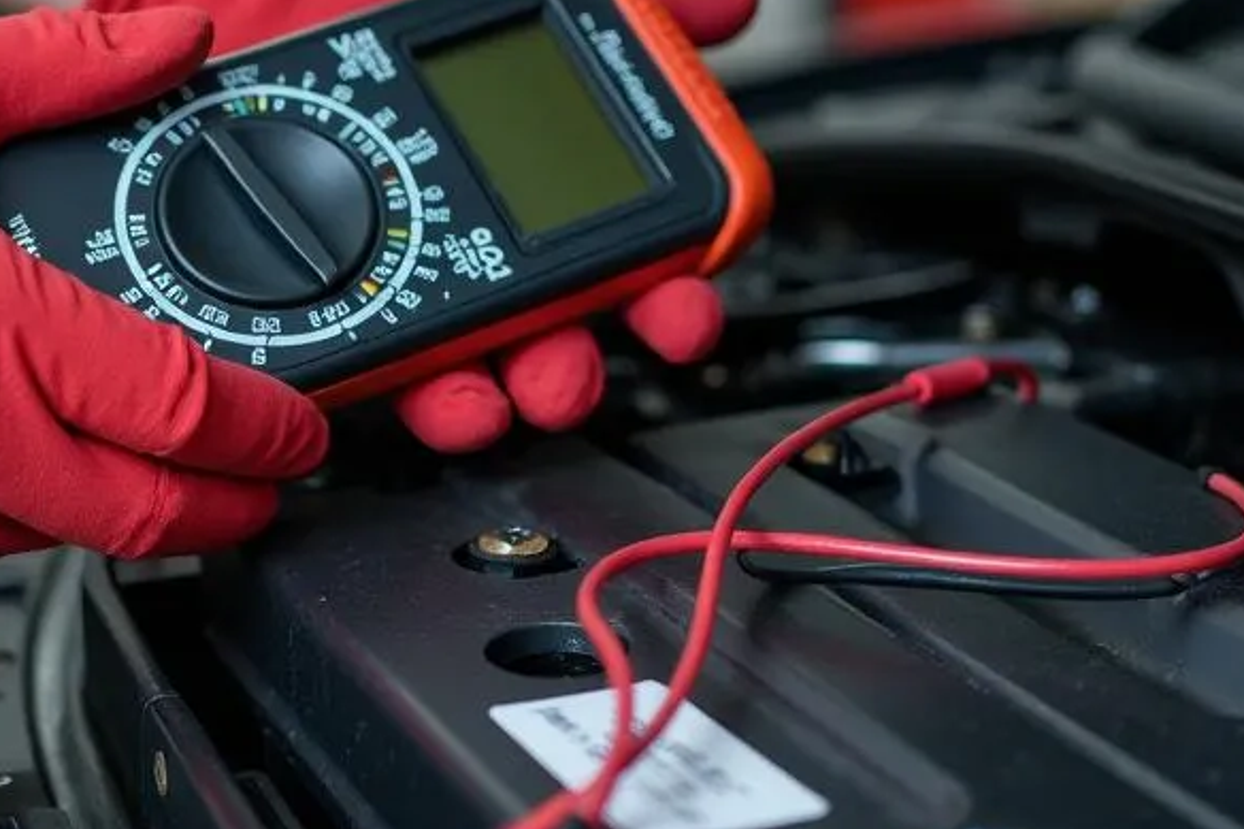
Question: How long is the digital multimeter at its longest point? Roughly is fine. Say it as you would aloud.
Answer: Eighteen centimetres.

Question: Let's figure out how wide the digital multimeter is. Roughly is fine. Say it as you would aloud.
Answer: Nine centimetres.

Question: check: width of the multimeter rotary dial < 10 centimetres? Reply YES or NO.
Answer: YES.

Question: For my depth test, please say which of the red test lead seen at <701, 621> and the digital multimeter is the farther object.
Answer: The digital multimeter.

